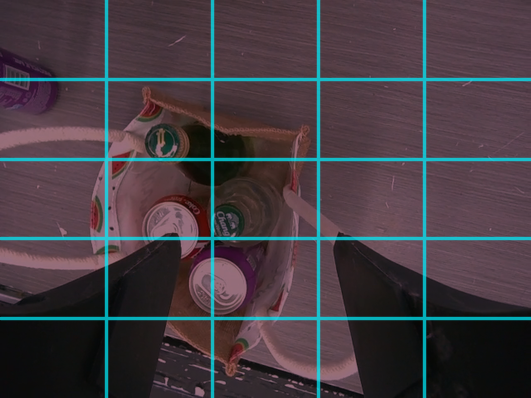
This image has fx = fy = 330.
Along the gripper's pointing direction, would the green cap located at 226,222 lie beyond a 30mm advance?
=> Yes.
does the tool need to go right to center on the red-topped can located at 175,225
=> No.
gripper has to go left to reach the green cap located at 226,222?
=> Yes.
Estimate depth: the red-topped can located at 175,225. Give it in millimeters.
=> The red-topped can located at 175,225 has a depth from the camera of 297mm.
